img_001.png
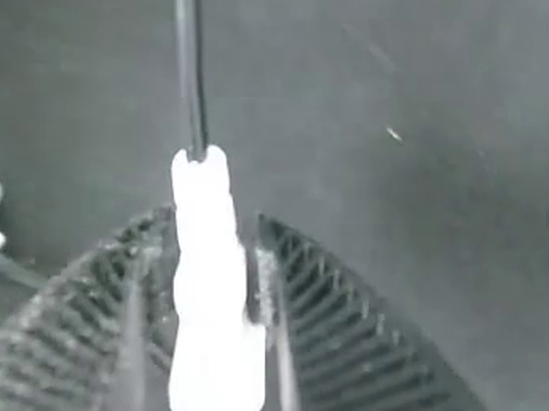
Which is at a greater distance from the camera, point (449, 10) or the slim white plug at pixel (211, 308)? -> point (449, 10)
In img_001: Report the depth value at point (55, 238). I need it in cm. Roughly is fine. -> 19
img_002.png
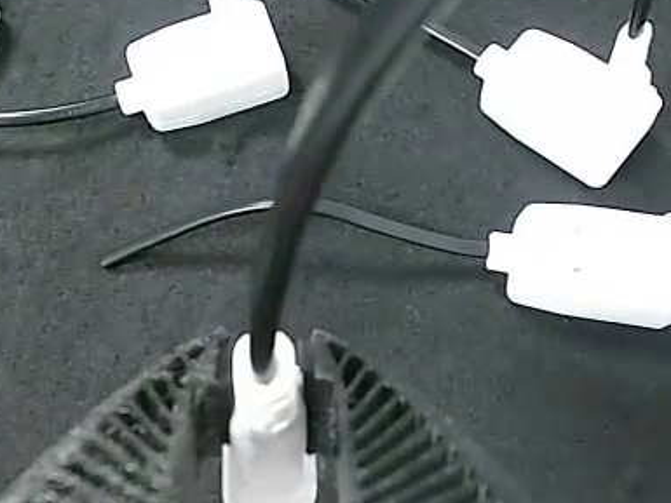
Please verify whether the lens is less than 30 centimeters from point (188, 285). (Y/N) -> Y
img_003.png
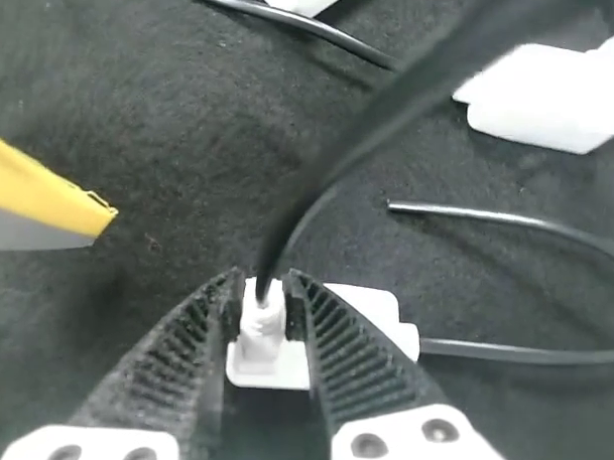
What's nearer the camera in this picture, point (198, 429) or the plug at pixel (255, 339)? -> point (198, 429)
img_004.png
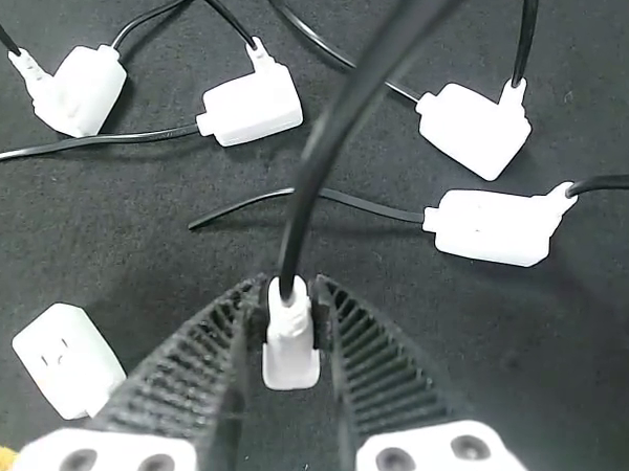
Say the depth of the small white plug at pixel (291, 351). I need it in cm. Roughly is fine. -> 12
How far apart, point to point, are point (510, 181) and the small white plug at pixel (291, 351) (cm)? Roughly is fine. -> 17
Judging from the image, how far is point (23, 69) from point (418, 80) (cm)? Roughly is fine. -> 20
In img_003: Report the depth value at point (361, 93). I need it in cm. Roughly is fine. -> 17
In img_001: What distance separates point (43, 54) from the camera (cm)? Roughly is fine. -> 17
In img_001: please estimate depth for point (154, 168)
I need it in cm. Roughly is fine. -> 18
